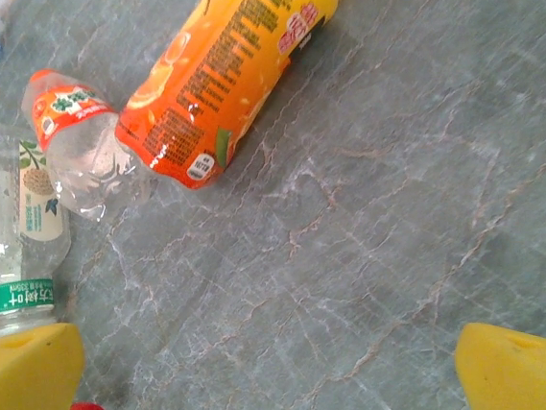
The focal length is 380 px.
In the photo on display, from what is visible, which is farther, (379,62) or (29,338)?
(379,62)

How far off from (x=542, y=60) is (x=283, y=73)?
0.418ft

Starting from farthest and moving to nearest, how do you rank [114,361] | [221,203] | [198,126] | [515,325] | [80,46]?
1. [80,46]
2. [114,361]
3. [221,203]
4. [198,126]
5. [515,325]

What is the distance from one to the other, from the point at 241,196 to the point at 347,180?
66mm

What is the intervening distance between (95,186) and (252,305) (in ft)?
0.379

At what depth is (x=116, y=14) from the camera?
309 millimetres

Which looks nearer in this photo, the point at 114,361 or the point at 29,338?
the point at 29,338

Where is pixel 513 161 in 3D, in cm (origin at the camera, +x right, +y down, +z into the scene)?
(10.4, -1.9, 16.2)

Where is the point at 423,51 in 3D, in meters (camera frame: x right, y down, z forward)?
(0.075, -0.077, 0.186)

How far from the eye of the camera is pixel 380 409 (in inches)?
6.84

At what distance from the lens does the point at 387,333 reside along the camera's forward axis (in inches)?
6.96

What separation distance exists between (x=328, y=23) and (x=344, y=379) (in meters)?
0.191

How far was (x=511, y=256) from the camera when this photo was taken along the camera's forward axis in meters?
0.158

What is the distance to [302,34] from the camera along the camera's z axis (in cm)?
18.6

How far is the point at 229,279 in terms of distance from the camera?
22.1cm

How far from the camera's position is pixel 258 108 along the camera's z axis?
0.202m

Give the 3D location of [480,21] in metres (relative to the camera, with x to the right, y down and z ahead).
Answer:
(0.098, -0.087, 0.176)

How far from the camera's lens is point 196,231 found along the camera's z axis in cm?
23.8

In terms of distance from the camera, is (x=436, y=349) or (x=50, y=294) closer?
(x=436, y=349)

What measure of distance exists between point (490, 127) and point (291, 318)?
134mm

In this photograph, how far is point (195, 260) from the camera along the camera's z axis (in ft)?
0.772

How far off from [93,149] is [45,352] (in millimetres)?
164

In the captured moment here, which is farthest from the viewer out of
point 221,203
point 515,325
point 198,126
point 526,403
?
point 221,203
